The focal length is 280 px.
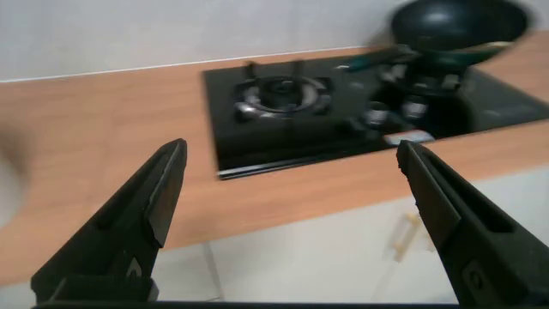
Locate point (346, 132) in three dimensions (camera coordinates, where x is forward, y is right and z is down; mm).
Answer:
(496, 131, -36)

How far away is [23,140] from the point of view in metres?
0.481

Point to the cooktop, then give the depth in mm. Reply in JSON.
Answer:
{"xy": [284, 142], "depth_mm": 472}

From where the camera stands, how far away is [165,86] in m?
0.614

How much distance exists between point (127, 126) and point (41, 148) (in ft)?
0.444

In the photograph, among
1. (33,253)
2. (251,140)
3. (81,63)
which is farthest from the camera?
(81,63)

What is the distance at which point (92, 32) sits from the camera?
68.0 centimetres

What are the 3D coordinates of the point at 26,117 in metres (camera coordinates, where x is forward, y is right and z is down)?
(0.533, -0.472, -0.068)

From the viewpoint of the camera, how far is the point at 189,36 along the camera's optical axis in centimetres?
73.8

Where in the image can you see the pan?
[455, 26]

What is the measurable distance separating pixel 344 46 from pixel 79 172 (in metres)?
0.766

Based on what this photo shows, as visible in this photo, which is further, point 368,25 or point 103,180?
point 368,25

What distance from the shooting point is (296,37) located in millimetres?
805

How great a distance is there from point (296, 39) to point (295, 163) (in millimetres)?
508

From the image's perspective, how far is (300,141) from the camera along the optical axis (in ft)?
1.555

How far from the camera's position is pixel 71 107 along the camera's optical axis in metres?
0.554

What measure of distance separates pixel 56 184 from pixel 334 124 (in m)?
0.449

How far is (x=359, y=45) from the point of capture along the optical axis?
2.864 ft
